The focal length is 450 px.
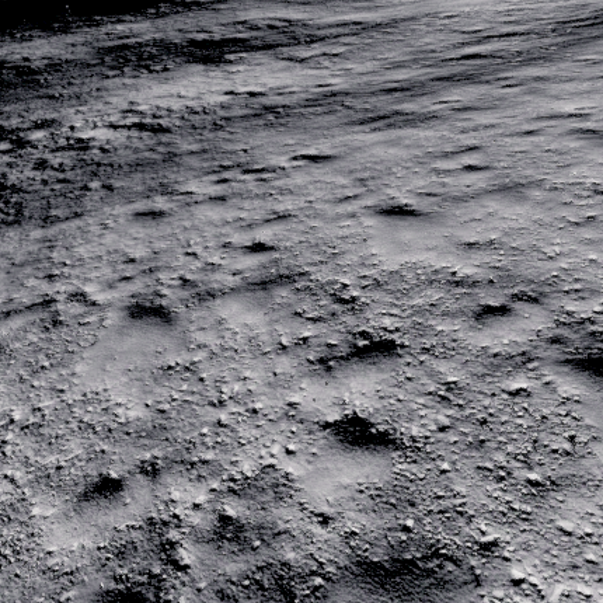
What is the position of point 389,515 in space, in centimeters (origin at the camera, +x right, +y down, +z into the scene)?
(65, 154, 333)

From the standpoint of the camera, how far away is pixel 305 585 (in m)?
3.14

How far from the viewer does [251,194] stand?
9.51 metres

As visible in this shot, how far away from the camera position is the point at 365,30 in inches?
1019

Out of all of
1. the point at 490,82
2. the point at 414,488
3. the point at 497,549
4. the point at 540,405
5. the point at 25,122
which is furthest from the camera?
the point at 25,122

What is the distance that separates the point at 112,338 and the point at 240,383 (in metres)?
2.35

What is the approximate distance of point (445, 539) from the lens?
308cm

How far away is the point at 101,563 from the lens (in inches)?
146

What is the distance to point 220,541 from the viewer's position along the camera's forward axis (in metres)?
3.56

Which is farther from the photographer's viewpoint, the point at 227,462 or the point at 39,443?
the point at 39,443

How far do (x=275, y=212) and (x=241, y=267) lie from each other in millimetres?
1865

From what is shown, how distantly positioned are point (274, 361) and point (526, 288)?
2925mm

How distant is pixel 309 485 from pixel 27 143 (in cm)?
2030

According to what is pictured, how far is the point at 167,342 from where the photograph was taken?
5854 millimetres

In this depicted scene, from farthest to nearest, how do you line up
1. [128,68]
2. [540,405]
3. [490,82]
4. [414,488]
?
[128,68], [490,82], [540,405], [414,488]

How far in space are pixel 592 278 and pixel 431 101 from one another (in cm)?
927

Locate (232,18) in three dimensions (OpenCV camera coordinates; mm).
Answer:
(-5730, -23796, 36666)

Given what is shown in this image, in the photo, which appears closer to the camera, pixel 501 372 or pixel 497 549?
pixel 497 549

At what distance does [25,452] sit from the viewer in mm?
4963

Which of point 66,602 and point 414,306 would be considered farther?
point 414,306

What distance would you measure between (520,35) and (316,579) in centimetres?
2035

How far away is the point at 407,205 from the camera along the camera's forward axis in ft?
23.7

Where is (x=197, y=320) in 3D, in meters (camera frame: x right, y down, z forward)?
(-1.35, 0.23, 6.09)
